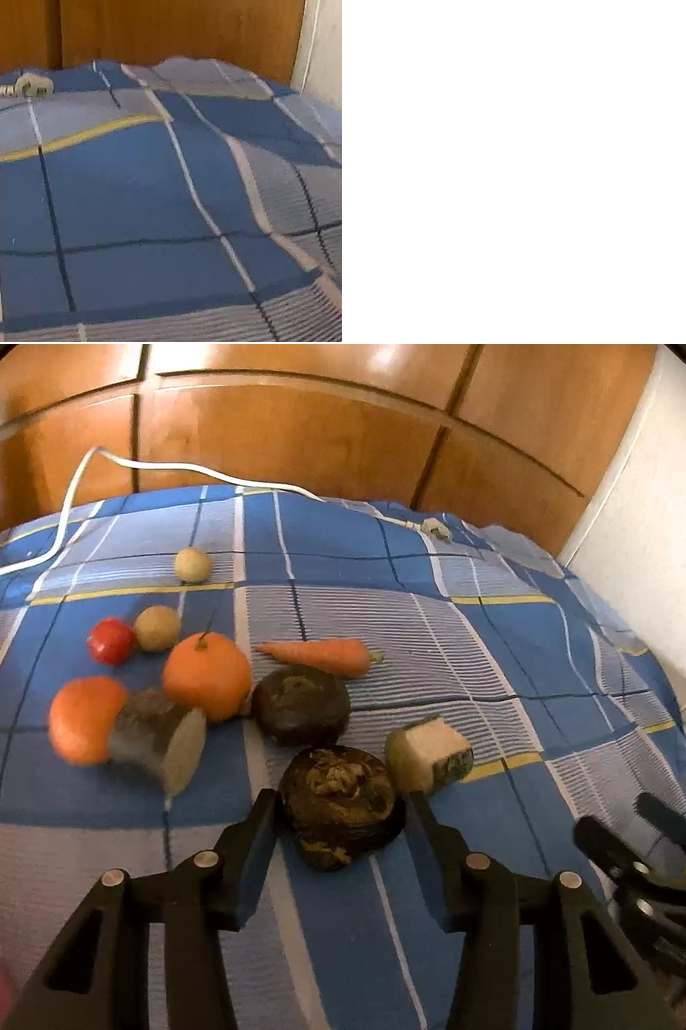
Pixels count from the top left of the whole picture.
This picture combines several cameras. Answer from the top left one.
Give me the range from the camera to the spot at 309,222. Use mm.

About 246mm

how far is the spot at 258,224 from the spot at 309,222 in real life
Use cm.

About 3.8cm

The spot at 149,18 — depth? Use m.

About 0.494m

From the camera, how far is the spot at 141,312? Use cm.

About 16.4cm

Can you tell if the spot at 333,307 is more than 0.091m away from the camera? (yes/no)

Yes

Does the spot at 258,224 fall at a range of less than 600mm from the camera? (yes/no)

Yes

